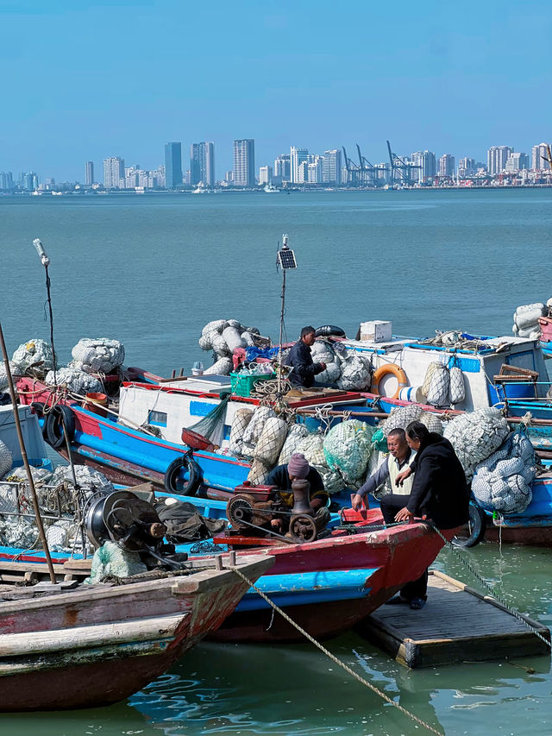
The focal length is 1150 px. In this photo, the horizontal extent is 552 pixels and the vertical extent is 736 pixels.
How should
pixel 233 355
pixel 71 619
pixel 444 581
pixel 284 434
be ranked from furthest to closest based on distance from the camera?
pixel 233 355
pixel 284 434
pixel 444 581
pixel 71 619

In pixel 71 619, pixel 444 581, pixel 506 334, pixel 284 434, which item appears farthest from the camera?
pixel 506 334

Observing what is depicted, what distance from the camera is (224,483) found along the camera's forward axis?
16.5 metres

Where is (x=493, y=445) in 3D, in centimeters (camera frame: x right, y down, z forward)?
(281, 100, 1477)

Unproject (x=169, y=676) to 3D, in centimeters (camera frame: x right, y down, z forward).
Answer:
(-104, 300, 1117)

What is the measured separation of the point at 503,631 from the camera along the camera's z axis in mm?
11320

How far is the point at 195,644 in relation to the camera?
33.2 ft

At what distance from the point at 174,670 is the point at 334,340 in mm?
9565

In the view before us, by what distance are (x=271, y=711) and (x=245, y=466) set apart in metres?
6.12

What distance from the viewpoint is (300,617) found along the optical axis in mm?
11312

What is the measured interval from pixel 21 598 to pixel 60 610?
26.8 inches

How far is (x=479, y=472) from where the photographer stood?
1484cm

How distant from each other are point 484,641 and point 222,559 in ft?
9.63

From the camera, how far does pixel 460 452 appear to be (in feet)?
48.6

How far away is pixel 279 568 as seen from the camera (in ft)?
35.7

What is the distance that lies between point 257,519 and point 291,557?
1095 mm

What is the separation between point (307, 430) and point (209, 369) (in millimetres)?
5738

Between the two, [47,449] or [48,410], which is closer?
[48,410]

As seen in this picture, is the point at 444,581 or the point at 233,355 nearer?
the point at 444,581

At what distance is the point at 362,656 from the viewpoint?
37.7ft

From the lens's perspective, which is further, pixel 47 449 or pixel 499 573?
pixel 47 449

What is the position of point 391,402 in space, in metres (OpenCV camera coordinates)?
(1.74, 0.52, 17.31)

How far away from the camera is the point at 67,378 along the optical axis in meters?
19.8
